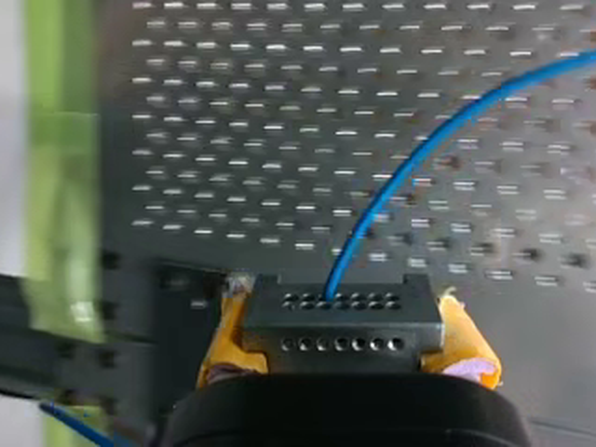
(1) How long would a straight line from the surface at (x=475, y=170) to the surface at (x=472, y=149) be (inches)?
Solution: 0.4 in
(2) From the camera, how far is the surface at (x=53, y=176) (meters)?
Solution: 0.348 m
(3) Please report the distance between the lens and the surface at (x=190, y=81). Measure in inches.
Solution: 12.2 in
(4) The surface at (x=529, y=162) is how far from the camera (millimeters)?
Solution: 253 mm
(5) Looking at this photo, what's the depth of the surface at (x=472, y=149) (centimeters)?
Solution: 26.1 cm
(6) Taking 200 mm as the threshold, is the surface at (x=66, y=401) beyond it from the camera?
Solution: yes
